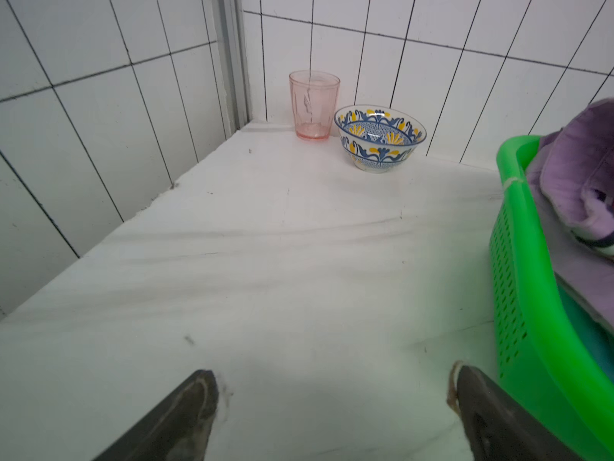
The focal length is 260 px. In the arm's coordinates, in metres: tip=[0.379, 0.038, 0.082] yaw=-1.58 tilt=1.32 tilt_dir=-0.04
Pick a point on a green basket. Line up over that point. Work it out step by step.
Green basket: at (527, 325)
Going straight down, the gripper lands at: (305, 430)
Gap right in the picture ≈ 0.087 m
Gap up in the picture ≈ 0.018 m
Picture right, in the arm's axes = (cos(yaw), sin(yaw)) = (cos(-1.58), sin(-1.58)) = (-0.009, -1.000)
Picture up, in the arm's axes = (-sin(yaw), cos(yaw)) = (1.000, -0.009)
Move = gap right × picture right + gap up × picture up = 0.087 × (-0.009, -1.000) + 0.018 × (1.000, -0.009) = (0.017, -0.087) m
Goal = tip + move = (0.379, 0.038) + (0.017, -0.087) = (0.396, -0.049) m
Length of the move = √(0.017² + (-0.087)²) = 0.089 m
Lined up to begin with (within 0.02 m)? 0.089 ≥ 0.02, so no
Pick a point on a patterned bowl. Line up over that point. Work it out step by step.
Patterned bowl: at (381, 125)
Going straight down, the gripper lands at: (305, 430)
Gap right in the picture ≈ 0.101 m
Gap up in the picture ≈ 0.357 m
Picture right, in the arm's axes = (cos(yaw), sin(yaw)) = (cos(-1.58), sin(-1.58)) = (-0.009, -1.000)
Picture up, in the arm's axes = (-sin(yaw), cos(yaw)) = (1.000, -0.009)
Move = gap right × picture right + gap up × picture up = 0.101 × (-0.009, -1.000) + 0.357 × (1.000, -0.009) = (0.356, -0.104) m
Goal = tip + move = (0.379, 0.038) + (0.356, -0.104) = (0.735, -0.066) m
Length of the move = √(0.356² + (-0.104)²) = 0.371 m
Lined up to begin with (within 0.02 m)? 0.371 ≥ 0.02, so no
